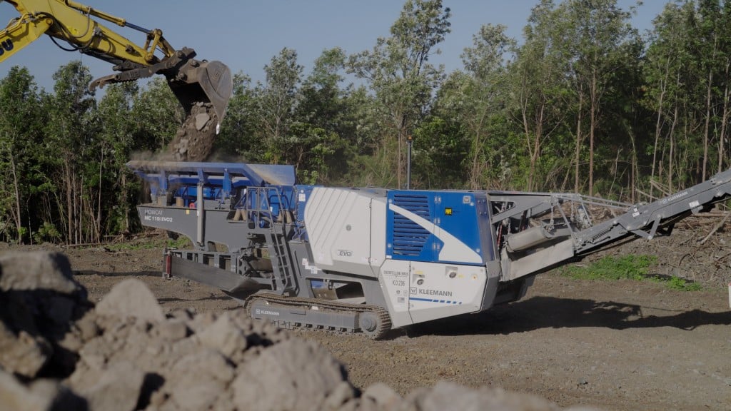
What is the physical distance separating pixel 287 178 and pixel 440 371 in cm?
471

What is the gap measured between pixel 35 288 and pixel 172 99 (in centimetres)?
2131

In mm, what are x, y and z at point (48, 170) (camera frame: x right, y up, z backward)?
(-10320, 1152, -22734)

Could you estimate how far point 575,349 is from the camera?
9906 millimetres

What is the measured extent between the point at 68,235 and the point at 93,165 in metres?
2.54

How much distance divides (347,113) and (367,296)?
67.6ft

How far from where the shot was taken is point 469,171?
2703 cm

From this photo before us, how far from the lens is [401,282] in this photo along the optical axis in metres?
10.6

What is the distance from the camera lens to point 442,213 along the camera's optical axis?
10344mm

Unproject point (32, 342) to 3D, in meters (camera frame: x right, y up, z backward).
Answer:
(-1.75, -0.72, -3.66)

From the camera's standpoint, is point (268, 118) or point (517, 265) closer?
point (517, 265)

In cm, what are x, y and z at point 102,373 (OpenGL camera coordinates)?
(-148, -94, -391)

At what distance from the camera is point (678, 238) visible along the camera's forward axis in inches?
666

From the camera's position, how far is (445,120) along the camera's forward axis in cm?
2664

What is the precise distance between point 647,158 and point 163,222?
2001 centimetres

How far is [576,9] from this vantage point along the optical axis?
23078mm

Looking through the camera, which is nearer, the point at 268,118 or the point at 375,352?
the point at 375,352

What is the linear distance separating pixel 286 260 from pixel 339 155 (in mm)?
17187

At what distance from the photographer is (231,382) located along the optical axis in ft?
13.1

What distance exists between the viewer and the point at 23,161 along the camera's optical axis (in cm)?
2197

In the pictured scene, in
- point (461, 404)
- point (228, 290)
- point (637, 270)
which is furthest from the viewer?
point (637, 270)

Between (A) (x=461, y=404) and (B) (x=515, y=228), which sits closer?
(A) (x=461, y=404)

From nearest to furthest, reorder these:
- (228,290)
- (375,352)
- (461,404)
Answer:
(461,404)
(375,352)
(228,290)
